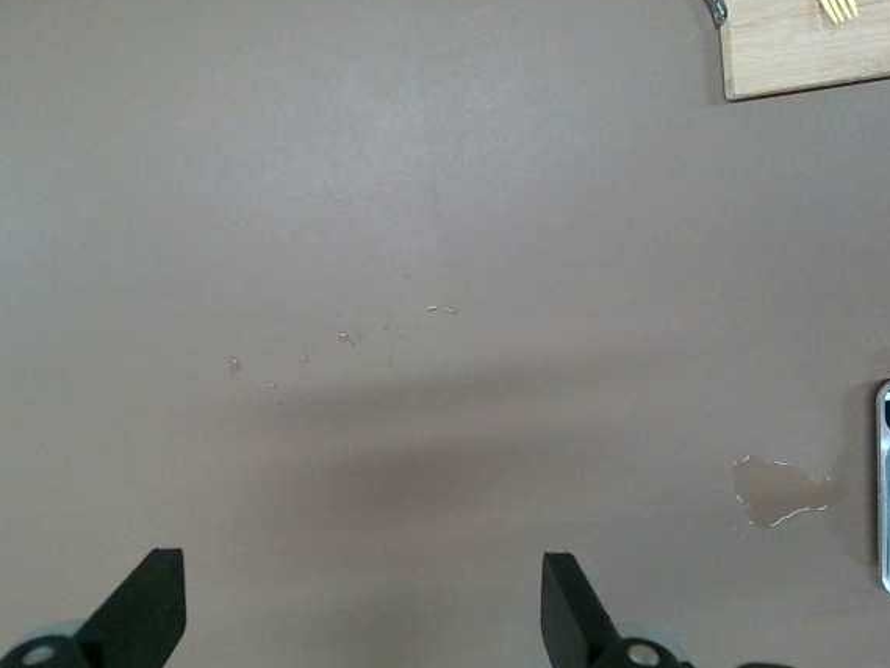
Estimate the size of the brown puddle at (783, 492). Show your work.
Real size ≈ 9.6 cm
Edges: (735, 492), (842, 492)
Size in the image = 842 - 735 = 107 px
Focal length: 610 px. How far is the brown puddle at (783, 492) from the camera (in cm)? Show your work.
Depth = focal length × real size / size in the image = 610 × 9.6 / 107 = 54.7 cm
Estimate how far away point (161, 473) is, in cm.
57.1
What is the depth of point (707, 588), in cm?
56.8
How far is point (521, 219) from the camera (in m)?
0.525
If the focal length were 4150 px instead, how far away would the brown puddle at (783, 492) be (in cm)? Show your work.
Depth = focal length × real size / size in the image = 4150 × 9.6 / 107 = 372.3 cm
